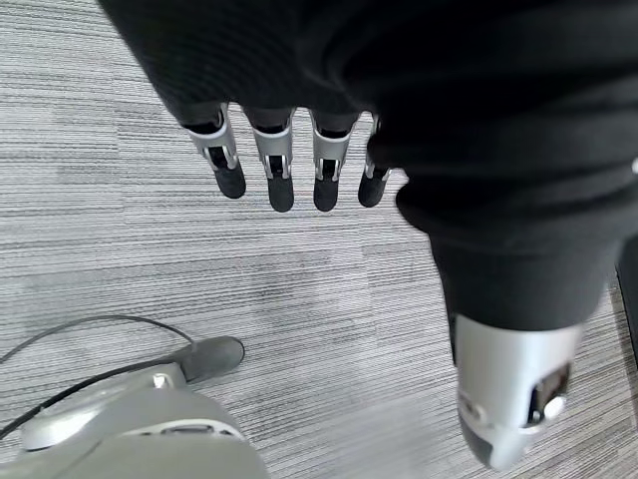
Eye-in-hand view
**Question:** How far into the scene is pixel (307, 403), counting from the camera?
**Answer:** About 22.5 inches

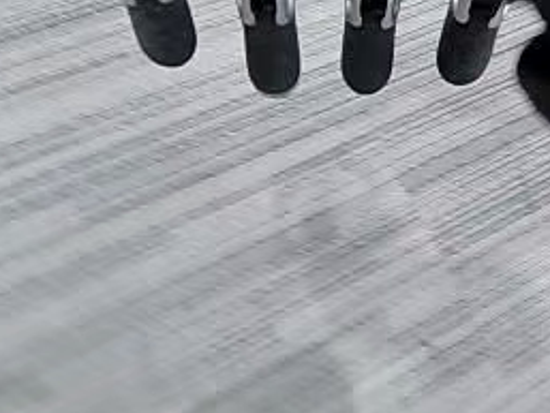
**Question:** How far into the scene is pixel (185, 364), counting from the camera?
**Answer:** About 22.2 inches

